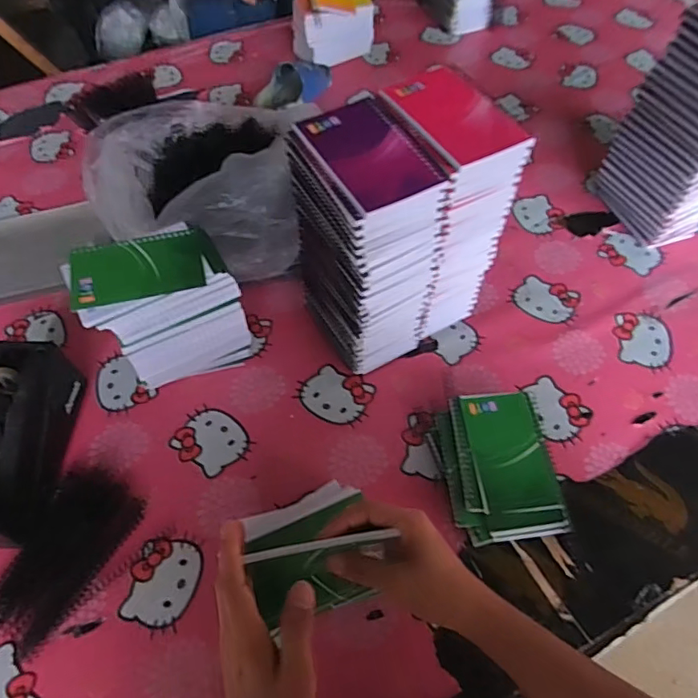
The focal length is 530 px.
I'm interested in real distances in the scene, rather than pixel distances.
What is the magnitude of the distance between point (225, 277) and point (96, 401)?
252 millimetres

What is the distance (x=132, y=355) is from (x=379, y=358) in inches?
11.24

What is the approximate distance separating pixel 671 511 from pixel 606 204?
483mm

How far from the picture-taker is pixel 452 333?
70.6 cm

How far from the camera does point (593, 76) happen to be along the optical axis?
40.70 inches

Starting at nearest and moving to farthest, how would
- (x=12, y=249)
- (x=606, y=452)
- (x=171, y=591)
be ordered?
(x=171, y=591)
(x=606, y=452)
(x=12, y=249)

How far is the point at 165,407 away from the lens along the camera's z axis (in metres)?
0.653

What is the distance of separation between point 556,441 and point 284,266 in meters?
0.411

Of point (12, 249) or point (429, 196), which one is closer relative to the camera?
point (429, 196)

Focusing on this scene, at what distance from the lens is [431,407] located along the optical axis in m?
0.634

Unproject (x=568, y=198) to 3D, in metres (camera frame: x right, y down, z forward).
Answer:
(0.352, -0.242, 0.847)

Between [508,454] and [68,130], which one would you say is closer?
[508,454]

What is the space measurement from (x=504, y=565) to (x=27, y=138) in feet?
3.436

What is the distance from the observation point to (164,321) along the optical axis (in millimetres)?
558

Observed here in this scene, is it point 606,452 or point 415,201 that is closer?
point 415,201

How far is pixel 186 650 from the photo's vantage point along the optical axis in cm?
51.0

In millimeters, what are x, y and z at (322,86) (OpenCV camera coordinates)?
(-50, -490, 984)

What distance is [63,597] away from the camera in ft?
1.757

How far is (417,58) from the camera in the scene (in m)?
1.093

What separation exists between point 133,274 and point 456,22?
94.1 centimetres

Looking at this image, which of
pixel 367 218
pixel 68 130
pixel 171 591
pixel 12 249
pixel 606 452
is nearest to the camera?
pixel 367 218

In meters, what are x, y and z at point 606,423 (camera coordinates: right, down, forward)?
(0.309, 0.089, 0.632)

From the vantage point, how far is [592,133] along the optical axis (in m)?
0.929
